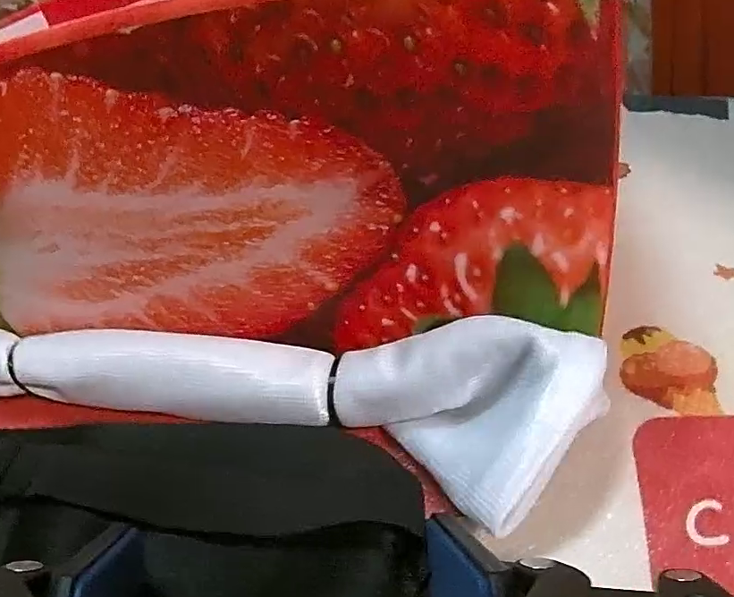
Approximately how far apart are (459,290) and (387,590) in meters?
0.096

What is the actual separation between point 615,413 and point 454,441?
6.1 centimetres

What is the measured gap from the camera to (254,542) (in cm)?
13.8

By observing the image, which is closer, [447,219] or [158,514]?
[158,514]

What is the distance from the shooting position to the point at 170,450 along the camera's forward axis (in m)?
0.160

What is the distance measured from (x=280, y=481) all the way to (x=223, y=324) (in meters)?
0.082

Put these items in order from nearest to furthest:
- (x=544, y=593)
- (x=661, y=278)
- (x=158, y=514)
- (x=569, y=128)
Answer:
(x=544, y=593) → (x=158, y=514) → (x=569, y=128) → (x=661, y=278)

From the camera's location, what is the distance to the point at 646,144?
37.7cm

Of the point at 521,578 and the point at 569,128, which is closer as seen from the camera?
the point at 521,578

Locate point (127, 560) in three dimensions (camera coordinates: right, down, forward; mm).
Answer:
(-44, 48, 111)

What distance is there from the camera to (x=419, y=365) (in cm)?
18.7

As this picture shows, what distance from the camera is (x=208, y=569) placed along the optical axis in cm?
13.5

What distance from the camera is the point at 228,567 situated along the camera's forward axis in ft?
0.443

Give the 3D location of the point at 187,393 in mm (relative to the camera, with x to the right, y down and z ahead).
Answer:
(-57, 30, 205)

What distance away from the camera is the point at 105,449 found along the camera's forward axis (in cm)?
15.9

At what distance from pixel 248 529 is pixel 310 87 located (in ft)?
0.363

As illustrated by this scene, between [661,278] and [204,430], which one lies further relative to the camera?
[661,278]

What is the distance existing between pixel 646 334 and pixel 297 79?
15.1cm

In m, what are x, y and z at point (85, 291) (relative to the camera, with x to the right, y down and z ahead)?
(-0.096, -0.004, 0.217)

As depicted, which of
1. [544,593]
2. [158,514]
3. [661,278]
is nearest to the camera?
[544,593]

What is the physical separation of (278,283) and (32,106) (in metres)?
0.095

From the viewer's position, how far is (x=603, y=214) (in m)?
0.179

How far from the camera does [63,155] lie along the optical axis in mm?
188
